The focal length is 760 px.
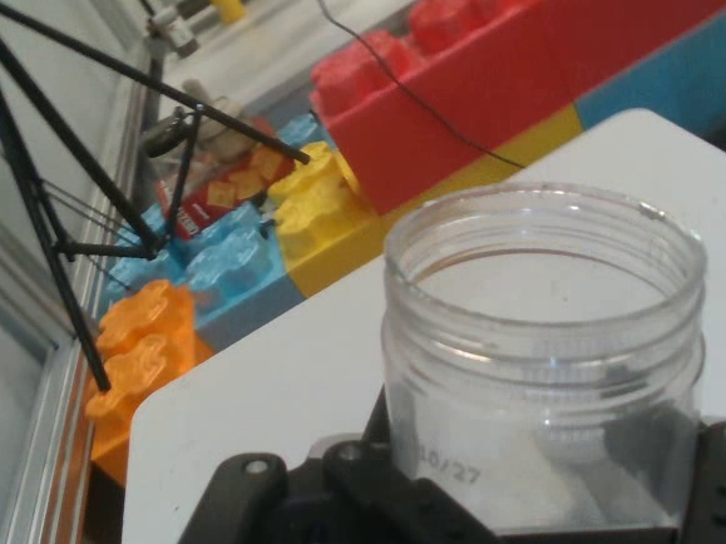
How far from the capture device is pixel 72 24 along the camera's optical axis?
2100 mm

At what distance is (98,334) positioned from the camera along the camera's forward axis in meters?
1.050

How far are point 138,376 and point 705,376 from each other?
2.095 feet

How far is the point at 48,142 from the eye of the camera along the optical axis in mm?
1481

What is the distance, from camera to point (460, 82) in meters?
0.921

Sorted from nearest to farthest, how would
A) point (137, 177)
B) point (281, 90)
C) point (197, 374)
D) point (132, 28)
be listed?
point (197, 374), point (281, 90), point (137, 177), point (132, 28)

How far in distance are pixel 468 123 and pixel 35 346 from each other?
0.641m

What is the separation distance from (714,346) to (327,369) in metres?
0.305

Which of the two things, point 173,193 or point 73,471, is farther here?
point 173,193

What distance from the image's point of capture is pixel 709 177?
60.0 centimetres

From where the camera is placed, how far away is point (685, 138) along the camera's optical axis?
2.141ft

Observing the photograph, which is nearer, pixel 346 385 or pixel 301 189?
pixel 346 385

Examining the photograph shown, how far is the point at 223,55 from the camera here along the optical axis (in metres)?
1.640

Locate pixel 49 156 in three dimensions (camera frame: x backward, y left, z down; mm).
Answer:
(-1454, 590, -219)

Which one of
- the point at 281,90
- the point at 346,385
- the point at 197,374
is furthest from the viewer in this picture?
the point at 281,90

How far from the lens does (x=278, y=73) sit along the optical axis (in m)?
1.366

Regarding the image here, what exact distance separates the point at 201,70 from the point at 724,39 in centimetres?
105.4

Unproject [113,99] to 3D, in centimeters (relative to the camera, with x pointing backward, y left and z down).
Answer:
(-196.4, 63.6, -44.1)

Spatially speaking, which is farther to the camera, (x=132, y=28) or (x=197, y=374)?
(x=132, y=28)

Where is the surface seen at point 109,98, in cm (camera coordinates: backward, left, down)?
(-196.8, 64.6, -44.4)

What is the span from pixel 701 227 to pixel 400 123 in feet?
1.448

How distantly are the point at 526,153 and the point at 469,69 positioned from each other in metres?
0.144

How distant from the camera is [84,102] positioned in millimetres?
1793
